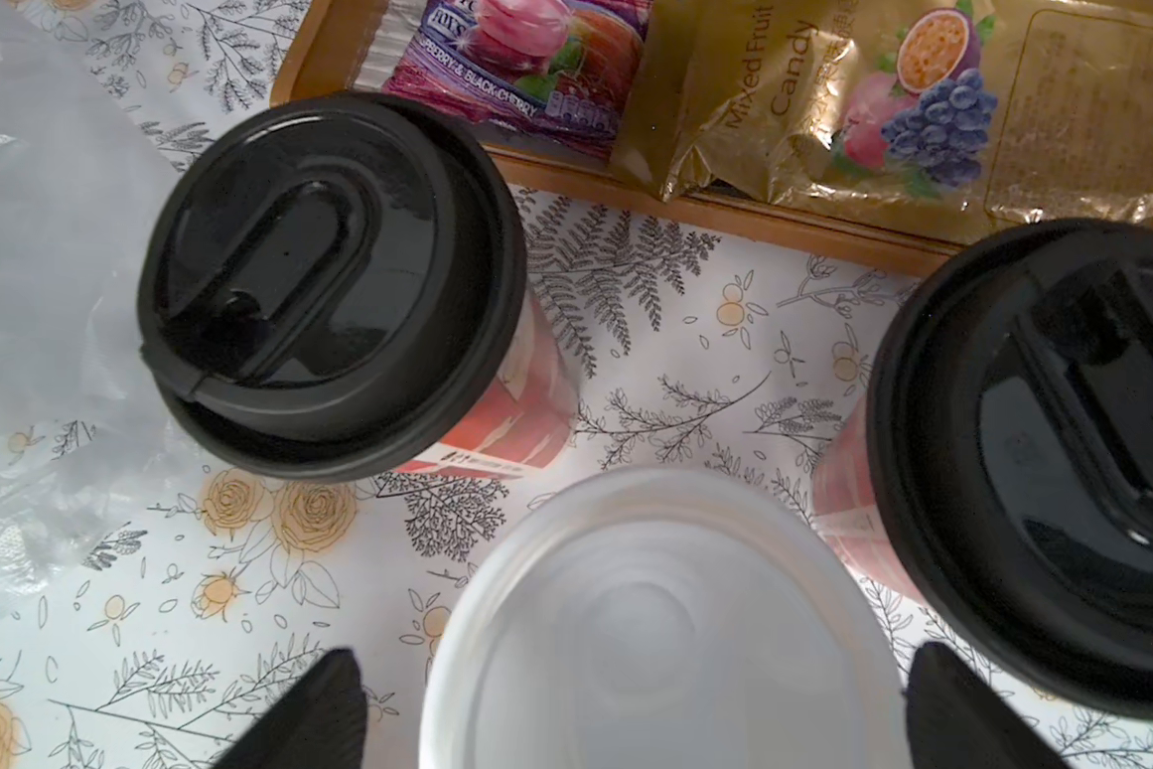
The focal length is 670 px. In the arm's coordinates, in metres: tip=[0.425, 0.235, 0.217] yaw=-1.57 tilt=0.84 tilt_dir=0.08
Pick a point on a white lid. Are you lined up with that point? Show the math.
White lid: pixel (661, 726)
Spot straight below the gripper: (642, 667)
Gap right in the image ≈ 0.003 m
Gap up in the image ≈ -0.008 m
Image right, in the arm's axes = (cos(yaw), sin(yaw)) = (cos(-1.57), sin(-1.57)) = (0.001, -1.000)
Image up, in the arm's axes = (-sin(yaw), cos(yaw)) = (1.000, 0.001)
Move = gap right × image right + gap up × image up = 0.003 × (0.001, -1.000) + (-0.008) × (1.000, 0.001) = (-0.008, -0.003) m
New position = tip + move = (0.425, 0.235) + (-0.008, -0.003) = (0.417, 0.232) m
Distance to move = √((-0.008)² + (-0.003)²) = 0.009 m
Lined up (within 0.02 m)? 0.009 < 0.02, so yes
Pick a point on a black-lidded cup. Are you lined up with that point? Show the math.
Black-lidded cup: pixel (1098, 469)
Spot straight below the gripper: (642, 667)
Gap right in the image ≈ 0.080 m
Gap up in the image ≈ 0.030 m
Image right, in the arm's axes = (cos(yaw), sin(yaw)) = (cos(-1.57), sin(-1.57)) = (0.001, -1.000)
Image up, in the arm's axes = (-sin(yaw), cos(yaw)) = (1.000, 0.001)
Move = gap right × image right + gap up × image up = 0.080 × (0.001, -1.000) + 0.030 × (1.000, 0.001) = (0.030, -0.080) m
New position = tip + move = (0.425, 0.235) + (0.030, -0.080) = (0.455, 0.155) m
Distance to move = √(0.030² + (-0.080)²) = 0.085 m
Lined up (within 0.02 m)? 0.085 ≥ 0.02, so no
